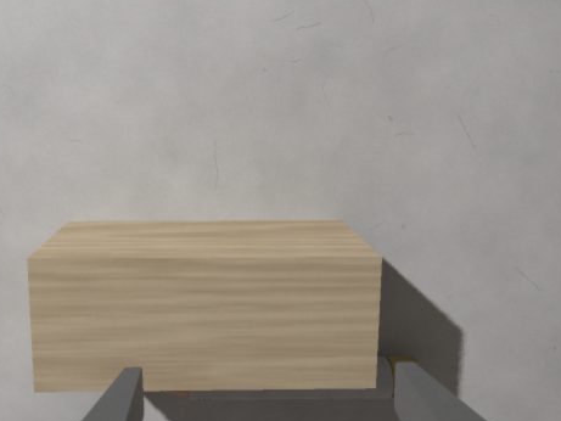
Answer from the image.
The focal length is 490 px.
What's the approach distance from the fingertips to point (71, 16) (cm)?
12.1

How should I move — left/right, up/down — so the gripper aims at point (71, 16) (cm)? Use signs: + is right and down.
(-7.7, -10.0)

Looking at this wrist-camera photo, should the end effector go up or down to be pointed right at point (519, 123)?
up

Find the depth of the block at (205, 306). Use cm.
18.1

